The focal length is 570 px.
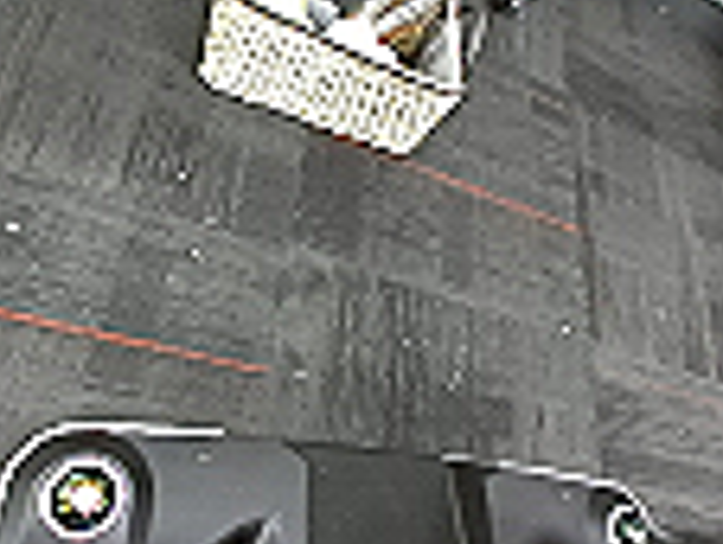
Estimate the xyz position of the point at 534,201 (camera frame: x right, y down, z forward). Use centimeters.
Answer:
(35.9, -14.6, 120.6)

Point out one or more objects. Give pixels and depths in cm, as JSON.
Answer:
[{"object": "carpet", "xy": [348, 342], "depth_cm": 87.6}, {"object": "basket", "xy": [323, 60], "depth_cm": 87.3}]

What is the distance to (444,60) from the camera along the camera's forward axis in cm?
98.4

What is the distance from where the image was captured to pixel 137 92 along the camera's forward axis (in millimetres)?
864

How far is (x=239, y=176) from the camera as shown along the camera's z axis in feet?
2.937

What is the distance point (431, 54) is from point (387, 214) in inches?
11.19

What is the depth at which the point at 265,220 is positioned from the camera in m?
0.887

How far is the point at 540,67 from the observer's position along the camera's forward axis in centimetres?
140.0

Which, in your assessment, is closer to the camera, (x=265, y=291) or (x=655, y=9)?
(x=265, y=291)

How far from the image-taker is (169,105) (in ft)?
2.890

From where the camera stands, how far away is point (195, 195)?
84.6 cm

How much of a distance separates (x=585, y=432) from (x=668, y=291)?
1.535 ft

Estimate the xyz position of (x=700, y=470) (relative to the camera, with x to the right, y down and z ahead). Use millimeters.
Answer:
(675, 396, 1131)

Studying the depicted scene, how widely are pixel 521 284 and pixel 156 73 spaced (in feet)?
2.405

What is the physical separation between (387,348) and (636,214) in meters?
0.799

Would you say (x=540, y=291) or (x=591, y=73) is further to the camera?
(x=591, y=73)

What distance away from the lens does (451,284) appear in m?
1.016
